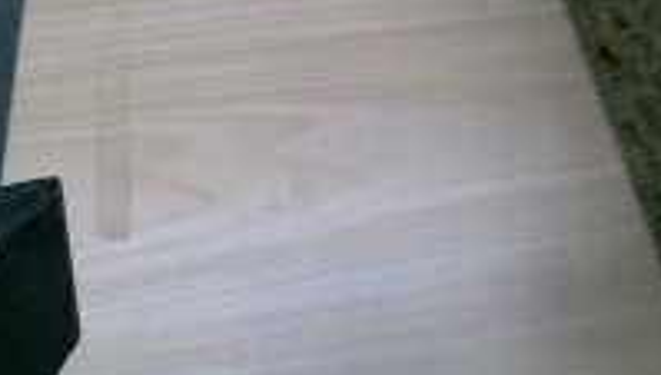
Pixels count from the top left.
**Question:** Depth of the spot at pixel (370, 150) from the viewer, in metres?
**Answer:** 0.209 metres

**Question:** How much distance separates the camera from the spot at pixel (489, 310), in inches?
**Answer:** 7.1 inches

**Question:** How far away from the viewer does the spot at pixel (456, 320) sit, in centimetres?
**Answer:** 18.0 centimetres

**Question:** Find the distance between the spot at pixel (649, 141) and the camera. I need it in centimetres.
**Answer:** 18.5 centimetres

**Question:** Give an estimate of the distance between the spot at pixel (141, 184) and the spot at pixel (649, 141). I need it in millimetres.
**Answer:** 139 millimetres

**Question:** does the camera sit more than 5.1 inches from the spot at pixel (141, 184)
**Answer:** Yes

